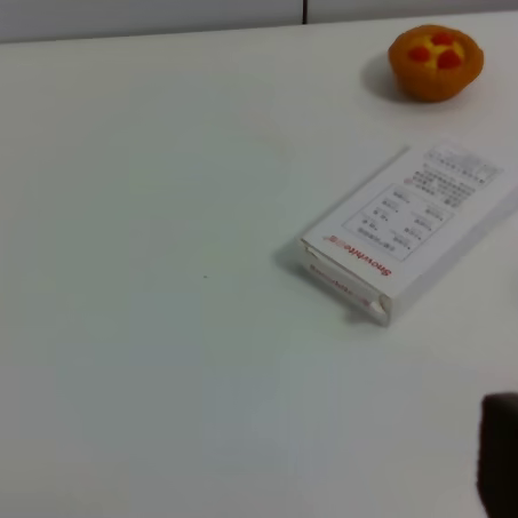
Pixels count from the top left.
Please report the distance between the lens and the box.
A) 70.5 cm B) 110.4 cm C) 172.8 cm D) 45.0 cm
D) 45.0 cm
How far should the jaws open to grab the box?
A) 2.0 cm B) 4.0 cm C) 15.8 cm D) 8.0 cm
D) 8.0 cm
